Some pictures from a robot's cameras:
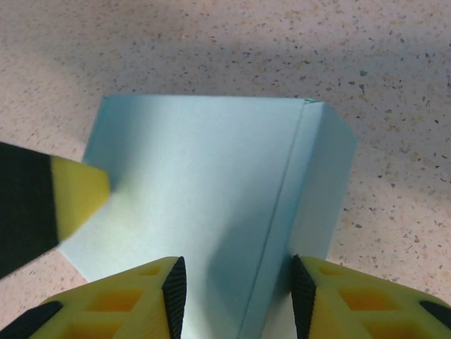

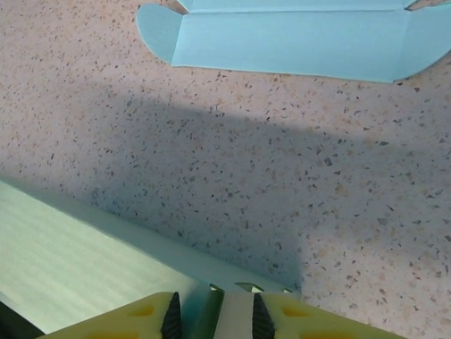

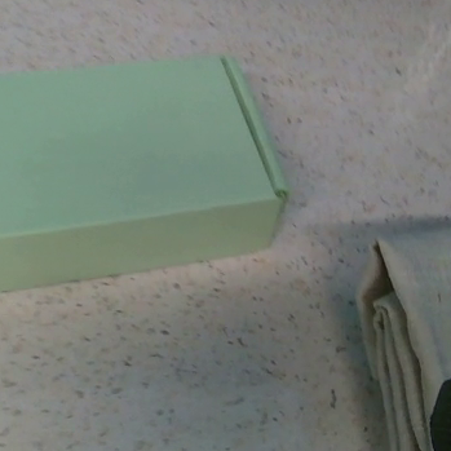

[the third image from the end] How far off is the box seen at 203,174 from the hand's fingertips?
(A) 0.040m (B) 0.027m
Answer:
A
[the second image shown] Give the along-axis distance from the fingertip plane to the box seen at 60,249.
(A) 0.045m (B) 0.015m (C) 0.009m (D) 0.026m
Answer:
D
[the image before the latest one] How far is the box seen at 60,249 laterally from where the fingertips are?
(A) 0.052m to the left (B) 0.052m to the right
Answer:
A
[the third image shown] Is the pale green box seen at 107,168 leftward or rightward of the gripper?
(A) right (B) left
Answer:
B
